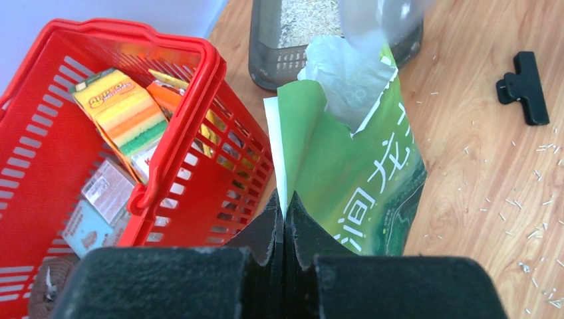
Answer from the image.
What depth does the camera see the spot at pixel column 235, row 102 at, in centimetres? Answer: approx. 31.0 centimetres
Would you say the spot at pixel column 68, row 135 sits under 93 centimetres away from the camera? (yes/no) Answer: yes
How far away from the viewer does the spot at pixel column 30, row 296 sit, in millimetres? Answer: approx. 422 millimetres
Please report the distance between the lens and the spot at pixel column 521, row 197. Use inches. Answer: approx. 13.1 inches
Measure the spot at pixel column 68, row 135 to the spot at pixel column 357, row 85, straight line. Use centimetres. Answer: approx. 45.2 centimetres
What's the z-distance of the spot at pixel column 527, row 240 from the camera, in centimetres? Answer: approx. 31.9 centimetres
